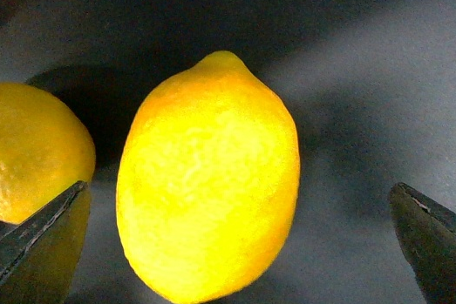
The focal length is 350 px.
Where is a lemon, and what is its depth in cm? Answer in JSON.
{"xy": [209, 176], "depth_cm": 9.7}
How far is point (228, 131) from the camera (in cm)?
9.9
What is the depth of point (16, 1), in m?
0.19
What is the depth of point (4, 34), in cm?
19.8
